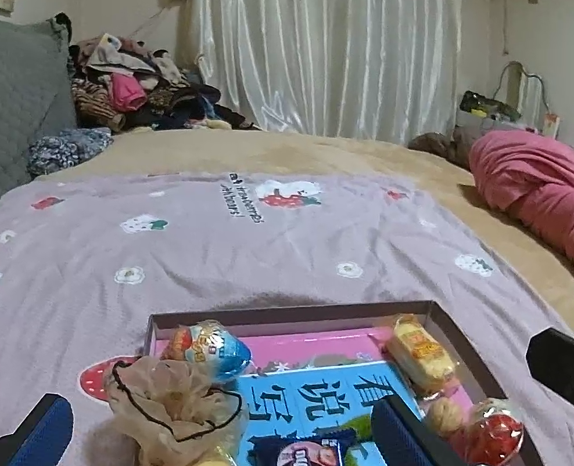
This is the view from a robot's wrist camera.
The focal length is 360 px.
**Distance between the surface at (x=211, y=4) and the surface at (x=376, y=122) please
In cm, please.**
146 centimeters

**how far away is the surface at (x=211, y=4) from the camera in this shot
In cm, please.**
204 centimeters

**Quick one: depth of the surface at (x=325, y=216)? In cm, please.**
60 centimeters

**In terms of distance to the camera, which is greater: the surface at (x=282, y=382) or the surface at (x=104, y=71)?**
the surface at (x=104, y=71)

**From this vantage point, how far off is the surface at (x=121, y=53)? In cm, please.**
153 centimeters

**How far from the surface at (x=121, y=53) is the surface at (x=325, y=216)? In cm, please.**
157 centimeters

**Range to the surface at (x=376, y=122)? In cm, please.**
266 centimeters

